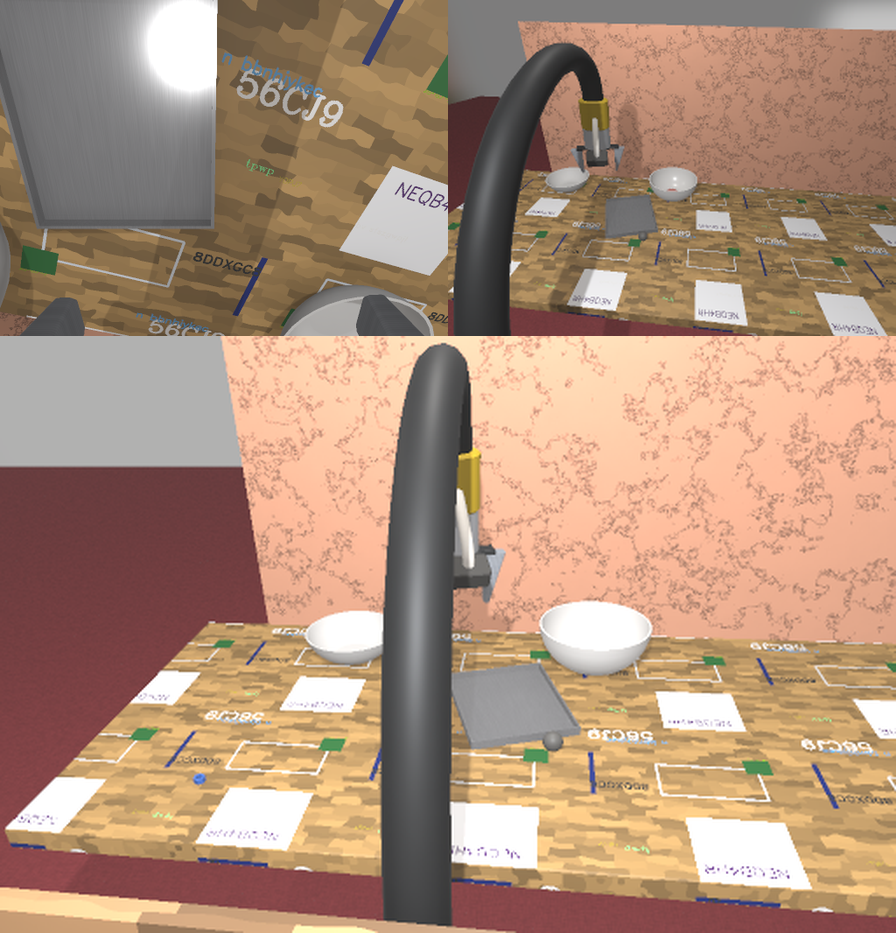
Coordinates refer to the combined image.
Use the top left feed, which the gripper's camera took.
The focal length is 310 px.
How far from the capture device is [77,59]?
0.684 feet

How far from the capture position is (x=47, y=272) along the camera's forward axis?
0.289m

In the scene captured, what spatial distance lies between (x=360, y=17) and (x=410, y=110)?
0.081 meters

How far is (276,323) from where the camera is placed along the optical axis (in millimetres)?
330

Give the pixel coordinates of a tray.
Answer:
(112, 110)

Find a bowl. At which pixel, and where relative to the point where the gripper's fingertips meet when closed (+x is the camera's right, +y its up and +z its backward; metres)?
(345, 312), offset (0.128, -0.108, -0.229)

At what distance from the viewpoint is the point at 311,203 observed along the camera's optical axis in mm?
268

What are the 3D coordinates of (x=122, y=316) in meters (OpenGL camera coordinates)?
(-0.105, -0.154, -0.317)

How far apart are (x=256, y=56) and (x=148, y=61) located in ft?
0.248

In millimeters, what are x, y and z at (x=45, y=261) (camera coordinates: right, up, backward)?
(-166, -87, -284)

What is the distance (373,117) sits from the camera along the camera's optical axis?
9.31 inches

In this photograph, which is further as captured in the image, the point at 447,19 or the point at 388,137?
the point at 388,137

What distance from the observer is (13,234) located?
0.887ft

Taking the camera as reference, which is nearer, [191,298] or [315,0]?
[315,0]

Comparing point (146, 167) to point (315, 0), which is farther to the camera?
point (146, 167)

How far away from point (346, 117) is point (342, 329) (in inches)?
9.32

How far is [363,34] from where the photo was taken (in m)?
0.211

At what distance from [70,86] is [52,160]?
62 mm

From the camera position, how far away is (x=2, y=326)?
1.819ft
